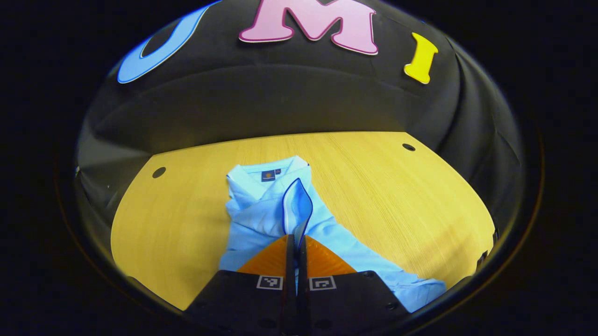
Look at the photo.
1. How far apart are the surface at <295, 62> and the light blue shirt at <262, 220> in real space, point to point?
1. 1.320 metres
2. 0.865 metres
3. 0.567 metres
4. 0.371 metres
4.
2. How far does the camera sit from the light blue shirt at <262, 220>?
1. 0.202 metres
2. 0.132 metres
1.
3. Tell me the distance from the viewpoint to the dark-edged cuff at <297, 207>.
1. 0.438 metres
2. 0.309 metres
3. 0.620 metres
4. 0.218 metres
4.
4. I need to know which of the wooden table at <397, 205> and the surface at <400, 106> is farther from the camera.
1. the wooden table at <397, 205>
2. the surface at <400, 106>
2.
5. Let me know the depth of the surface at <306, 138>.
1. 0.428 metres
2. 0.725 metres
1.
